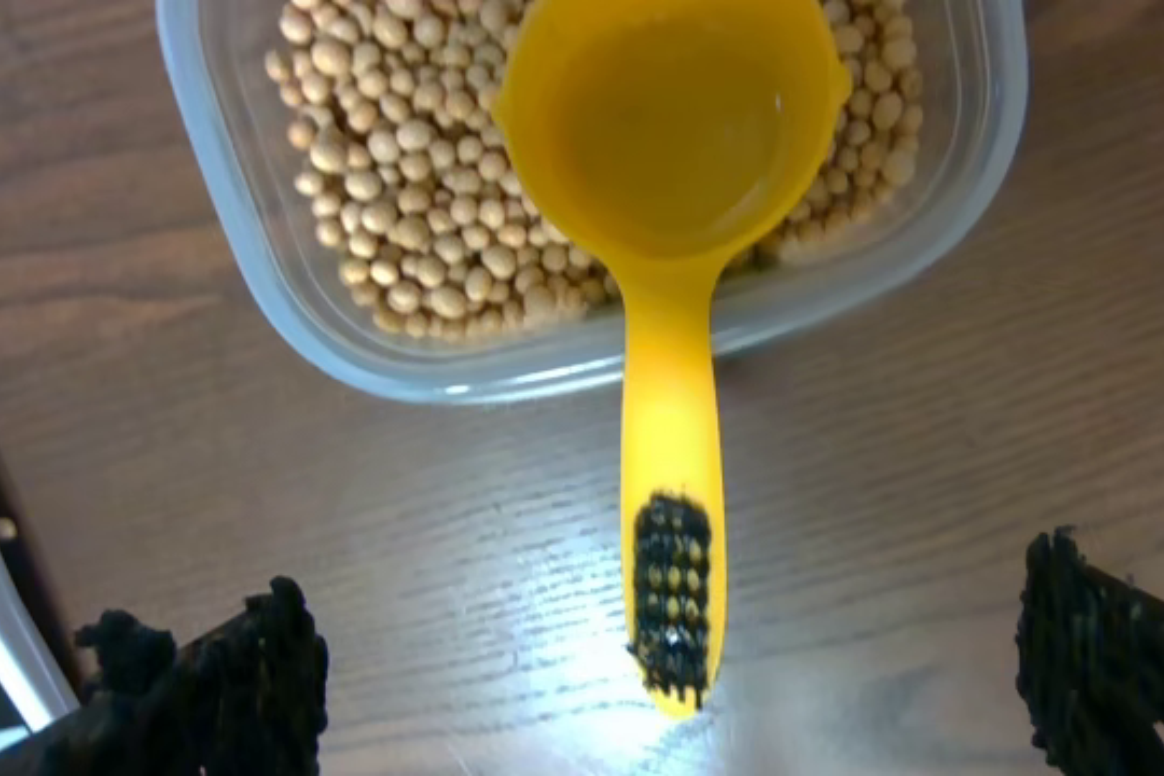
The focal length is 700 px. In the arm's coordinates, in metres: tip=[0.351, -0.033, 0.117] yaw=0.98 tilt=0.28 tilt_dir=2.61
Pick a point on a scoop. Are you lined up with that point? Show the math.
Scoop: pixel (667, 130)
Going straight down, the gripper lands at: (653, 521)
Error right in the picture: about 0.002 m
Error up in the picture: about 0.080 m
Picture right, in the arm's axes = (cos(yaw), sin(yaw)) = (cos(0.98), sin(0.98)) = (0.557, 0.830)
Picture up, in the arm's axes = (-sin(yaw), cos(yaw)) = (-0.830, 0.557)
Move = error right * picture right + error up * picture up = 0.002 * (0.557, 0.830) + 0.080 * (-0.830, 0.557) = (-0.065, 0.046) m
Goal = tip + move = (0.351, -0.033) + (-0.065, 0.046) = (0.286, 0.013) m
Distance to move = sqrt((-0.065)^2 + 0.046^2) = 0.080 m
Lined up (within 0.02 m)? 0.080 >= 0.02, so no
